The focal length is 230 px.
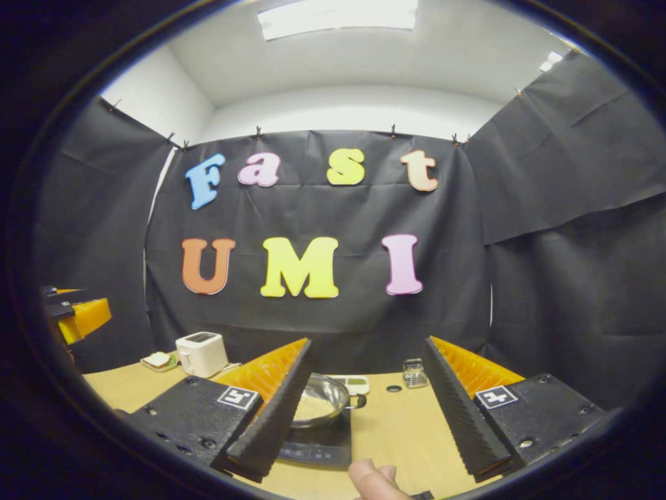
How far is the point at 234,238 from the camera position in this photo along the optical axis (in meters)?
1.018

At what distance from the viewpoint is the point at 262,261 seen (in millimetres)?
1008

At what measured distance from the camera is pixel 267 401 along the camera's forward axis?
75mm

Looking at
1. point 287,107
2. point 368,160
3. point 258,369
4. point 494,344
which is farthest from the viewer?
point 287,107

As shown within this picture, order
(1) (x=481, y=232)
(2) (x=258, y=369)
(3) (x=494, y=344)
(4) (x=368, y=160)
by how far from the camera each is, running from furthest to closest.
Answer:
(4) (x=368, y=160) > (1) (x=481, y=232) > (3) (x=494, y=344) > (2) (x=258, y=369)

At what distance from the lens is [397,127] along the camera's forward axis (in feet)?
3.946

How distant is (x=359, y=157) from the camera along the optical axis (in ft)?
3.702

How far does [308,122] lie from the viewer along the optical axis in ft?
4.334

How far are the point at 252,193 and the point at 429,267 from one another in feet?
3.201

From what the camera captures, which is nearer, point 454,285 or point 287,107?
point 454,285

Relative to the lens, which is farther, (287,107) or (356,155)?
(287,107)

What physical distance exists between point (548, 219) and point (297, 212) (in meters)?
1.087

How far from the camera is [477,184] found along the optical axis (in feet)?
3.185

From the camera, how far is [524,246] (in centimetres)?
63.0

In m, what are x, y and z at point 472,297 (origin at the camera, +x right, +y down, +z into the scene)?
(0.639, 0.252, 0.862)

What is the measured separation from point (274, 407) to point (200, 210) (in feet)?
3.974

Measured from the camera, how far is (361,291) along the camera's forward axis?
94.7 centimetres

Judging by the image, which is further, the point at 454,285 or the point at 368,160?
the point at 368,160

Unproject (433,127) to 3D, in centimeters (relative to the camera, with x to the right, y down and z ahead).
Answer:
(67.5, -101.1, 124.0)

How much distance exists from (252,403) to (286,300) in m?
0.933

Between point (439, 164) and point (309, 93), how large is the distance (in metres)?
1.444

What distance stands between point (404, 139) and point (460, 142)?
44.5 centimetres

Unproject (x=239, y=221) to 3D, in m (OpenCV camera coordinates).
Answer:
(-0.474, -0.160, 1.042)
